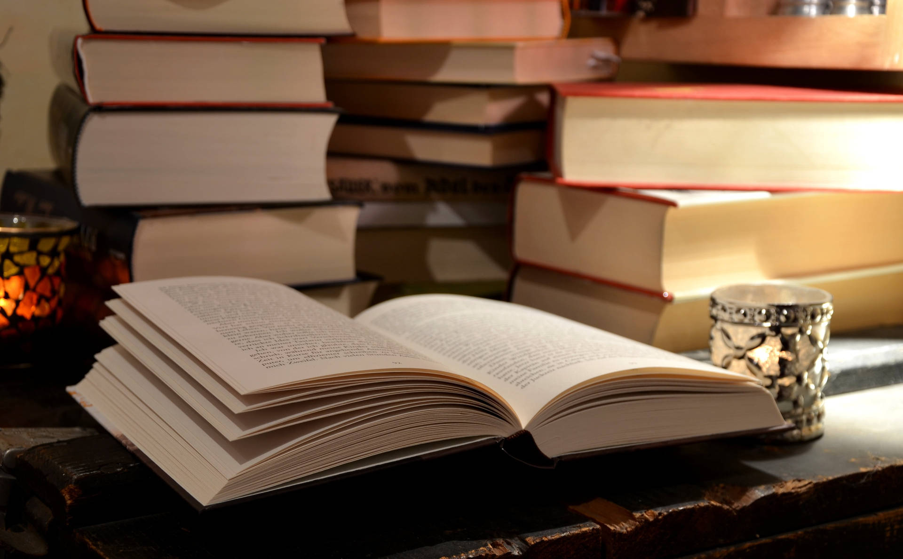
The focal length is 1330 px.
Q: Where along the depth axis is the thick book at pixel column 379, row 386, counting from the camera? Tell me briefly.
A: Somewhere near 53.8 cm.
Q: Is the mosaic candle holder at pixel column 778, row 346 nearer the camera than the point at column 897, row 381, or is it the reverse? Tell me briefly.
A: The mosaic candle holder at pixel column 778, row 346, I think.
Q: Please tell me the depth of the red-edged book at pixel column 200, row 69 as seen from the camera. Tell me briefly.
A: 71.2 cm from the camera.
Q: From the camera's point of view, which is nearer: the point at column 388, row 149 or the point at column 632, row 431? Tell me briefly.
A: Closer: the point at column 632, row 431
